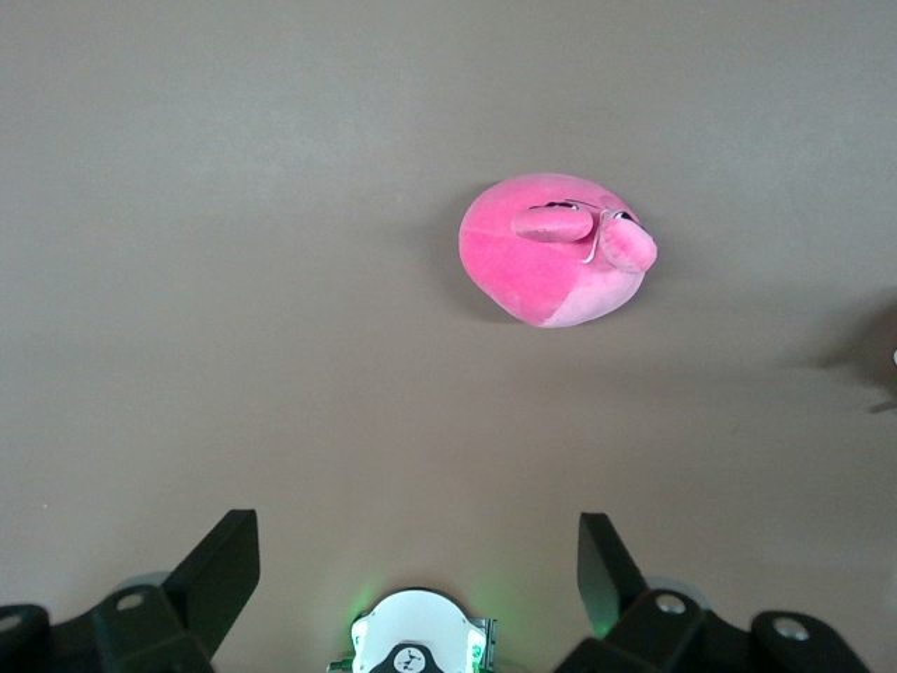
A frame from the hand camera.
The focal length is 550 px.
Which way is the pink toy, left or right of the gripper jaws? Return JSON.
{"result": "right"}
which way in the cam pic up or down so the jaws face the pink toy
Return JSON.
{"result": "up"}
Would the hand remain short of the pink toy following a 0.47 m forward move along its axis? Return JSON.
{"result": false}
